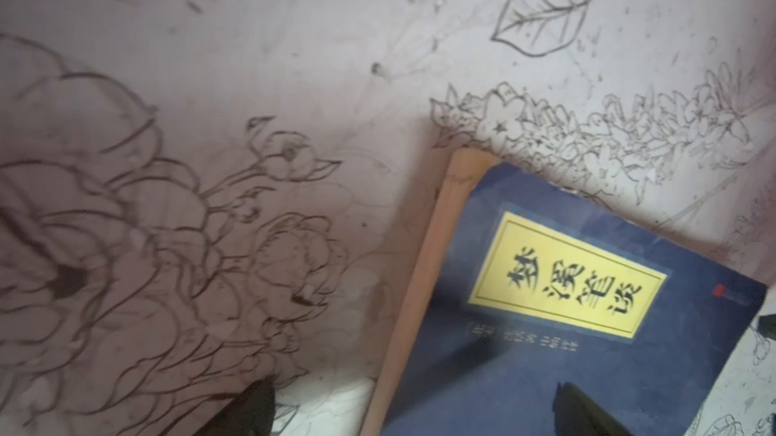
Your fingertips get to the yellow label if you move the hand five centimetres to the right, three centimetres up and three centimetres forward.
